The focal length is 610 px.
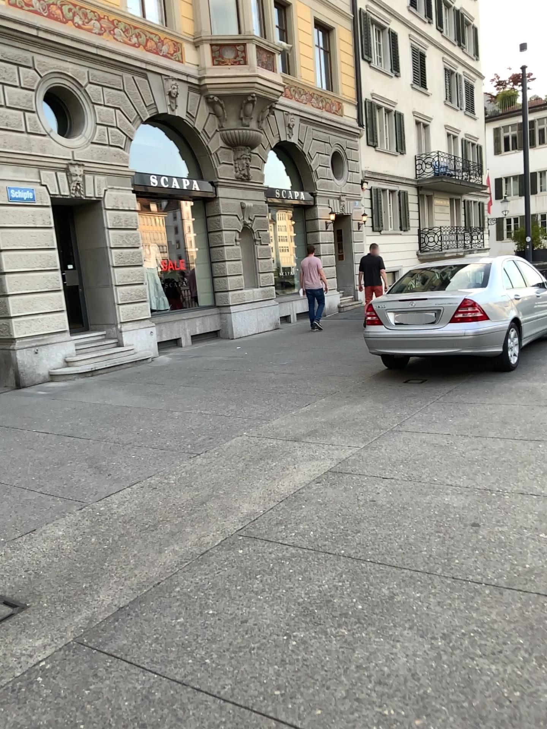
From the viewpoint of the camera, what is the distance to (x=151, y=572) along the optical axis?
312cm

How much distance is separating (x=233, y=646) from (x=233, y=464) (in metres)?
2.34

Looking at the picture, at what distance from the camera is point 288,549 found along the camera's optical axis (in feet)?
10.6

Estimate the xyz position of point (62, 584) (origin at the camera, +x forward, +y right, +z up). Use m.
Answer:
(3.11, -1.09, -1.14)

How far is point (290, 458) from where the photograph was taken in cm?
474

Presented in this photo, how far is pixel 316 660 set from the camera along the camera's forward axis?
2.27m

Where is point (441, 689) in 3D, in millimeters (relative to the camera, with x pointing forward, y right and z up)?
(2055, 567, -1109)

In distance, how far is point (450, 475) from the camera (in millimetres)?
4031

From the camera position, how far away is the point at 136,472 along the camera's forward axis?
4672 millimetres

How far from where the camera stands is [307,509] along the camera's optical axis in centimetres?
373

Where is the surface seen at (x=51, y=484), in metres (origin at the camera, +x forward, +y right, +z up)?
(4.52, -1.67, -0.91)

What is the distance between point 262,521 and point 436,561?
110 centimetres

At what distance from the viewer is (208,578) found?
2996 mm

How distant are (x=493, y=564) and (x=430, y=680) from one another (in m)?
0.91

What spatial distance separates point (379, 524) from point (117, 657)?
1.60 metres

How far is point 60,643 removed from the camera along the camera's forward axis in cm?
257
